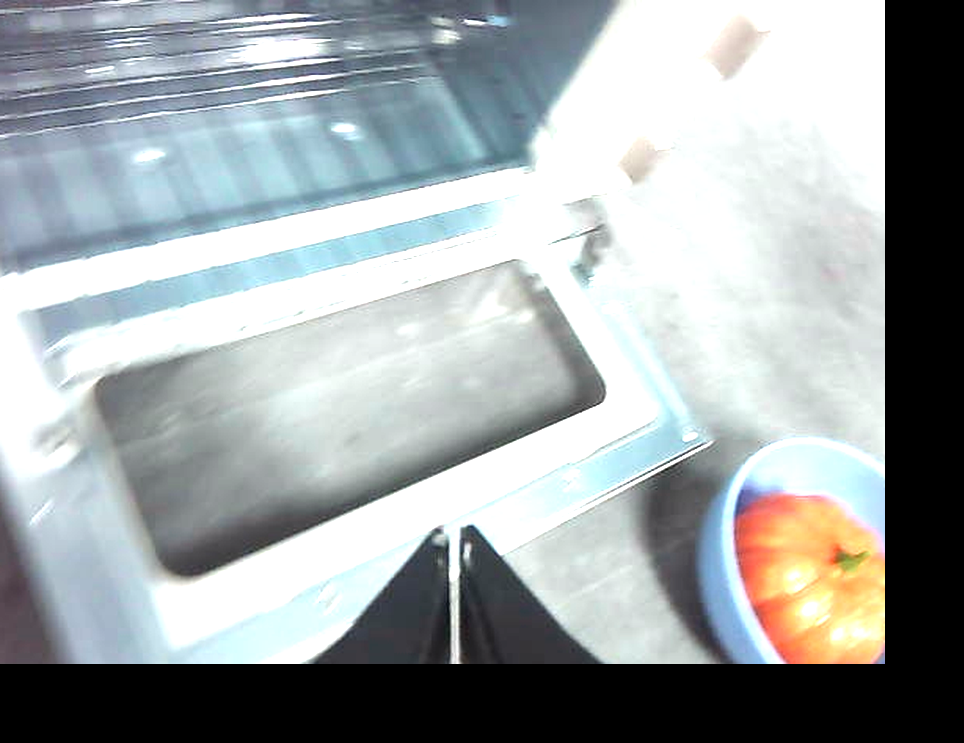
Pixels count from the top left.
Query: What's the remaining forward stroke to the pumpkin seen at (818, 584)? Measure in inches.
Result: Roughly 6.3 inches.
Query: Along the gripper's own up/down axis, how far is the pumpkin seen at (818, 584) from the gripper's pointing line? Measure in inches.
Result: Target offset 5.0 inches down.
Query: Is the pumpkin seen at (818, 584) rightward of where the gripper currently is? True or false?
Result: true
